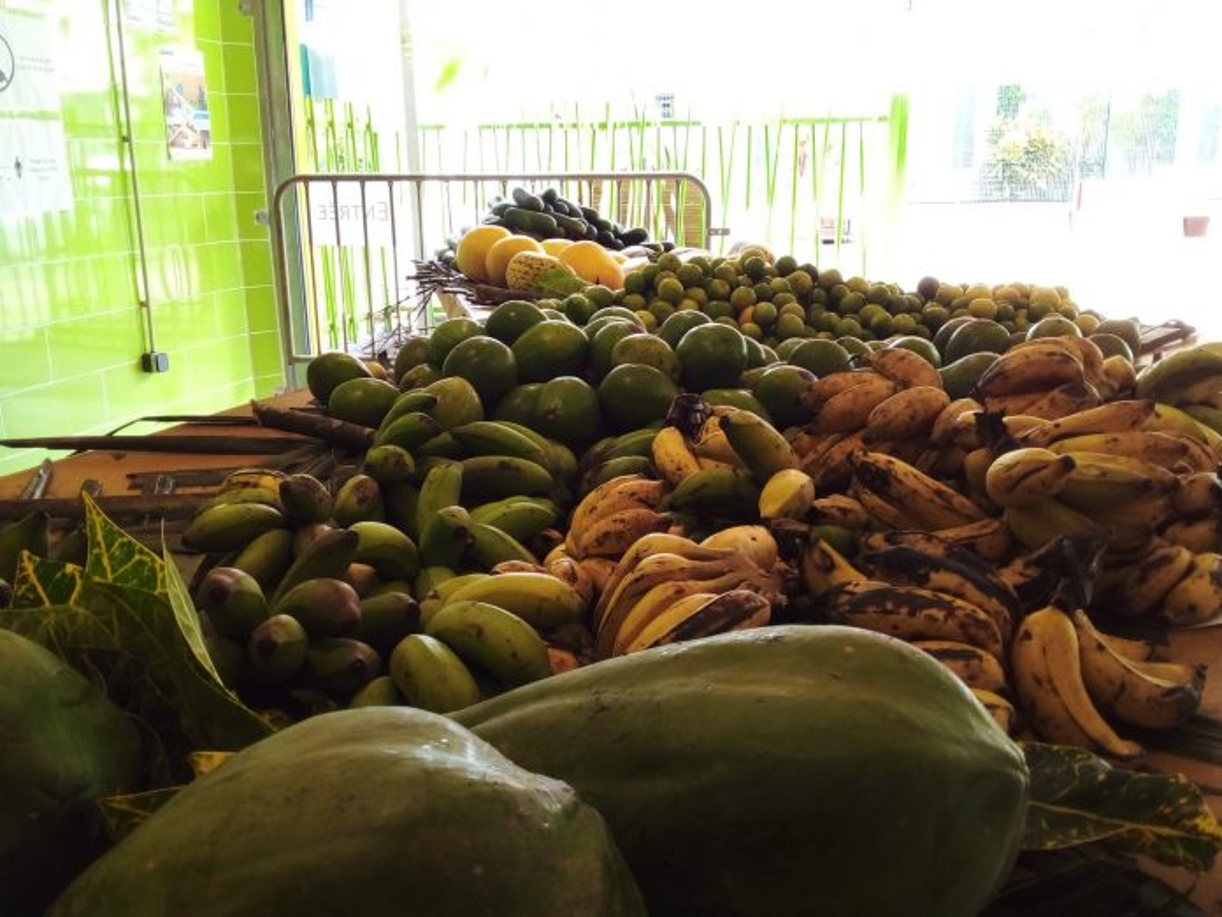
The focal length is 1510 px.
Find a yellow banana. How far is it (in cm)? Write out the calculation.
Location: (912, 613)
Opposite edges: (824, 596), (999, 633)
Size in the image = √((999 − 824)² + (633 − 596)²) = 179 px
Physical size ≈ 11.7 cm
Distance from the camera = focal length × physical size / size in the image = 1510 × 11.7 / 179 = 98.7 cm
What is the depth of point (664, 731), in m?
0.65
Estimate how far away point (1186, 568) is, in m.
1.13
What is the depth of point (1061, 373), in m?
1.24
